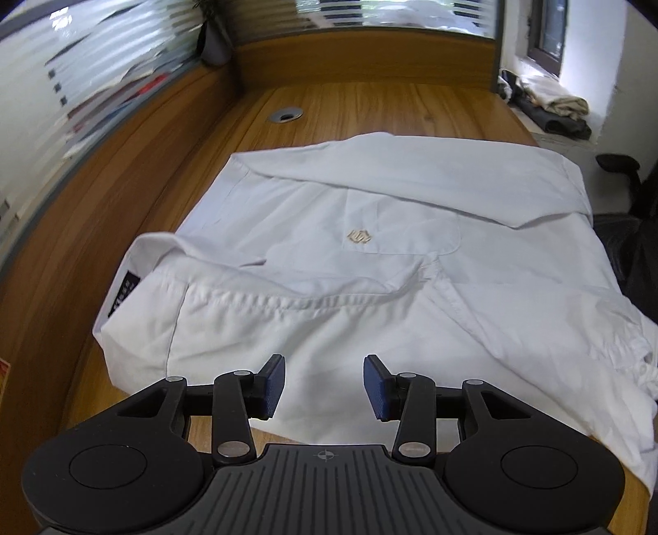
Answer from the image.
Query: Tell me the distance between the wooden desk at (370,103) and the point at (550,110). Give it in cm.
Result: 52.5
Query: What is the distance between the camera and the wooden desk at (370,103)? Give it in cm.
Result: 47.3
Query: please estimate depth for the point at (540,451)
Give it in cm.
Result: 5.1
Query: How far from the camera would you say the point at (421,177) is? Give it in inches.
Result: 12.7
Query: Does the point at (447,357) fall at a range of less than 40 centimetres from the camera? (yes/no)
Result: Yes.
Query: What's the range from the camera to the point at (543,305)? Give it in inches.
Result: 9.2
